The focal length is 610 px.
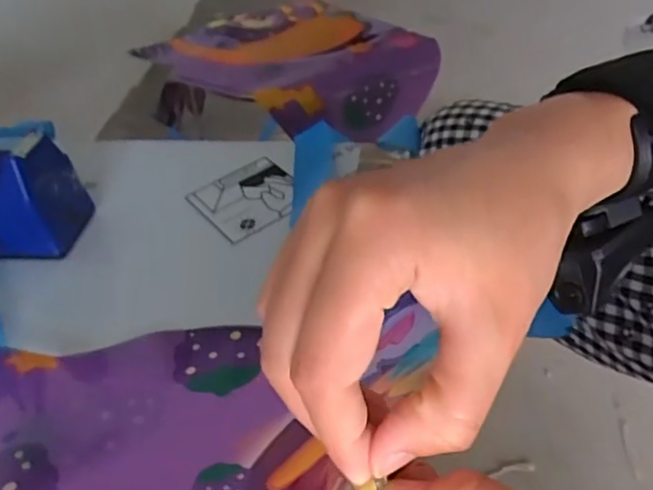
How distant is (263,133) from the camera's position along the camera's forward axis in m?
1.091

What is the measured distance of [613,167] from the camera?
21.2 cm

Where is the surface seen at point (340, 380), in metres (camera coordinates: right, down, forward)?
(0.004, 0.035, 0.162)

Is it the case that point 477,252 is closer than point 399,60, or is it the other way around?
point 477,252

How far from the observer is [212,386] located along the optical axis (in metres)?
0.424

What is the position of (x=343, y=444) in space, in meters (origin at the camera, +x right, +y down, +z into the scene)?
(0.005, 0.055, 0.171)

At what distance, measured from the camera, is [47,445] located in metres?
0.376

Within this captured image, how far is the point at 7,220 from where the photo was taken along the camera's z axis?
0.522 meters

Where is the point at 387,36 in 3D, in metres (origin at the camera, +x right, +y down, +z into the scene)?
(0.096, -0.327, 0.940)

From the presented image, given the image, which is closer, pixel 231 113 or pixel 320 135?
pixel 320 135

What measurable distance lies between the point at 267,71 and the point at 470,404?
0.791m

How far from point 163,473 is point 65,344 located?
0.163m

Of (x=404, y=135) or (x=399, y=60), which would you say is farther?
(x=399, y=60)

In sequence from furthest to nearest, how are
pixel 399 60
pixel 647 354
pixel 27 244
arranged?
pixel 399 60 > pixel 27 244 > pixel 647 354

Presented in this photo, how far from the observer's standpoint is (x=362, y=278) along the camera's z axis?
0.157m

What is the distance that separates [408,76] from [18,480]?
71.9cm

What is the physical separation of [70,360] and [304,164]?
0.282 metres

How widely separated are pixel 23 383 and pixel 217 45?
687mm

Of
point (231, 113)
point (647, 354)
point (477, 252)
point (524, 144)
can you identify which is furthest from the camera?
point (231, 113)

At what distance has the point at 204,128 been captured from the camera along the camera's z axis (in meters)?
1.054

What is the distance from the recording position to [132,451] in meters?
0.378

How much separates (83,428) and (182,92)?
676 mm

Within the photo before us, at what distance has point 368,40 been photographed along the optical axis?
93.8 centimetres
